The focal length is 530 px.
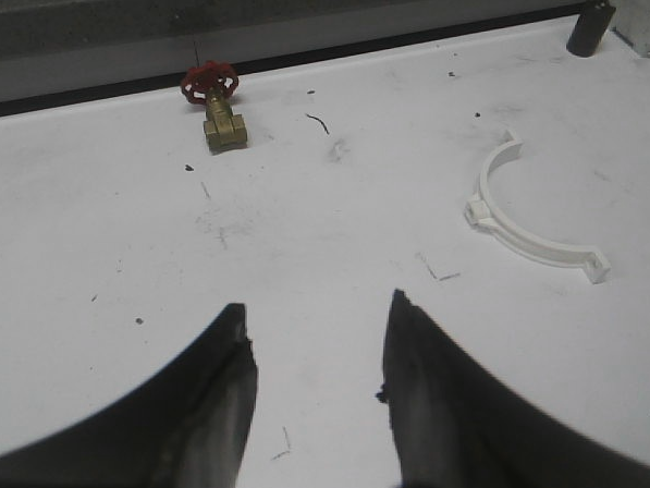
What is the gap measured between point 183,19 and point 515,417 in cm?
46.4

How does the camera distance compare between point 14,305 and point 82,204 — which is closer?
point 14,305

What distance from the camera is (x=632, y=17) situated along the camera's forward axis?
564 mm

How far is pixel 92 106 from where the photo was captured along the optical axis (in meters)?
0.49

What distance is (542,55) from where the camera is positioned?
1.845ft

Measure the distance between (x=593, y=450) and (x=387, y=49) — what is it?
542 mm

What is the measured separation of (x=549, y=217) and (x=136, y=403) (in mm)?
408

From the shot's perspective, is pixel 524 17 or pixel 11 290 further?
pixel 524 17

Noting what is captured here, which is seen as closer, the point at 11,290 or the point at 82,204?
the point at 11,290

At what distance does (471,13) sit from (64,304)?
0.49 m

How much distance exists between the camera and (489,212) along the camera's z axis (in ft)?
1.34

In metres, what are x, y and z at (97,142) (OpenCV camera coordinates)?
(-0.196, -0.088, 0.460)

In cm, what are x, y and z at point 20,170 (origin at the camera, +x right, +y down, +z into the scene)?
(-24.9, -6.0, 43.8)

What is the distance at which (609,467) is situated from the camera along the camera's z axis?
0.218 ft

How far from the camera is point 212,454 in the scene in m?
0.09

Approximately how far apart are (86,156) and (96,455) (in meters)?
0.43

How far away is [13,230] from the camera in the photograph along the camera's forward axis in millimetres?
402

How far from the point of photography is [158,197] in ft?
1.40

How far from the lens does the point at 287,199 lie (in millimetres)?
430

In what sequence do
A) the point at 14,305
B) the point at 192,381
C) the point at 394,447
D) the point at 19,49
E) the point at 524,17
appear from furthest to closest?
the point at 524,17 → the point at 19,49 → the point at 14,305 → the point at 394,447 → the point at 192,381

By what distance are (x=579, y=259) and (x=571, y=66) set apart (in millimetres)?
262

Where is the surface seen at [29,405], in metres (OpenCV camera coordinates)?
(-0.176, 0.096, 0.326)

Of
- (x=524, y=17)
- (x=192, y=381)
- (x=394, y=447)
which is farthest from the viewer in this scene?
(x=524, y=17)
